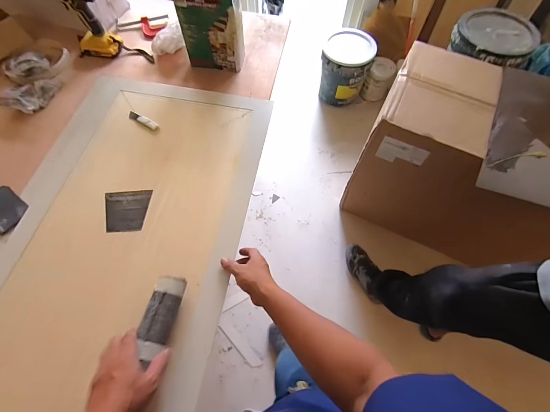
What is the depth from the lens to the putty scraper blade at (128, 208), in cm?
62.9
